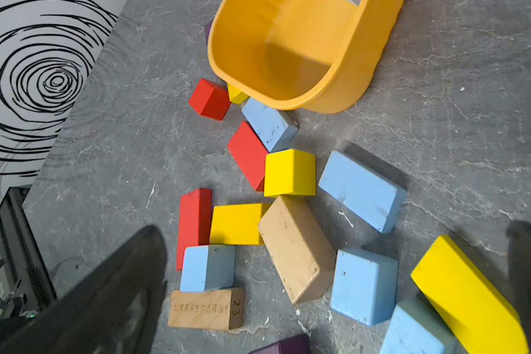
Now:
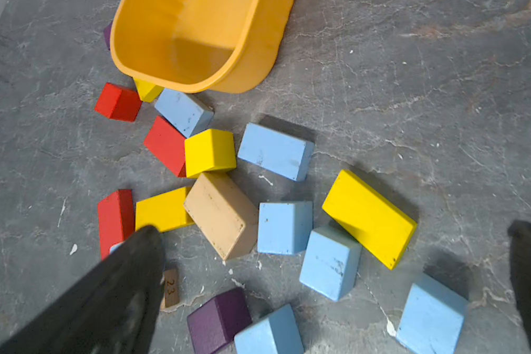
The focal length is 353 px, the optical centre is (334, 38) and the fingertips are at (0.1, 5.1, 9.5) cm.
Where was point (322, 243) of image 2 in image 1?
[409, 326]
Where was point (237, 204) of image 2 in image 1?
[312, 240]
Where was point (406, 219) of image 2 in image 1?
[520, 325]
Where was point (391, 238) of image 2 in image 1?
[497, 345]
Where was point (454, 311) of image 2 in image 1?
out of view
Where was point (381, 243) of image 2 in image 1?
[483, 348]
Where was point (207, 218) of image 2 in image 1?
[280, 248]
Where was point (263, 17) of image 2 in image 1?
[364, 34]
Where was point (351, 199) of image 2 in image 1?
[448, 275]
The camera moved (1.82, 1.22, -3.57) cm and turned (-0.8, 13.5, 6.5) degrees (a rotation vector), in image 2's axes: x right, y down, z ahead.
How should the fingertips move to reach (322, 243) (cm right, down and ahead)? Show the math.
In image 1: (409, 326)
Lens distortion: small
With the camera's turn undone = (409, 326) rotated by (0.8, -13.5, -6.5) degrees = (355, 304)
Parallax in y = 304 - 243 = 61 px
Pixels from centre = 304 - 38 = 266 px
Depth = (focal length * move down - pixels from centre * move ahead) / parallax = (353 * 1.22 - 266 * (-3.57)) / 61 = (430.66 - (-949.62)) / 61 = 1380.28 / 61 = 22.6 cm
Right of the camera: about -0.8 cm
Down from the camera: about 12.2 cm
Offset = (right, down, depth) - fingertips = (-0.8, 12.2, 22.6) - (0.1, 5.1, 9.5) = (-0.9, 7.1, 13.1) cm
If I closed now, would that point be between the fingertips? no
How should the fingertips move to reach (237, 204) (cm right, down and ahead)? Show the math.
In image 1: (312, 240)
Lens distortion: small
With the camera's turn undone = (312, 240) rotated by (0.8, -13.5, -6.5) degrees = (250, 247)
Parallax in y = 247 - 204 = 43 px
Pixels from centre = 247 - 38 = 209 px
Depth = (focal length * move down - pixels from centre * move ahead) / parallax = (353 * 1.22 - 209 * (-3.57)) / 43 = (430.66 - (-746.13)) / 43 = 1176.79 / 43 = 27.4 cm
Right of the camera: about -7.6 cm
Down from the camera: about 12.0 cm
Offset = (right, down, depth) - fingertips = (-7.6, 12.0, 27.4) - (0.1, 5.1, 9.5) = (-7.7, 6.9, 17.9) cm
If I closed now, would that point be between the fingertips? no
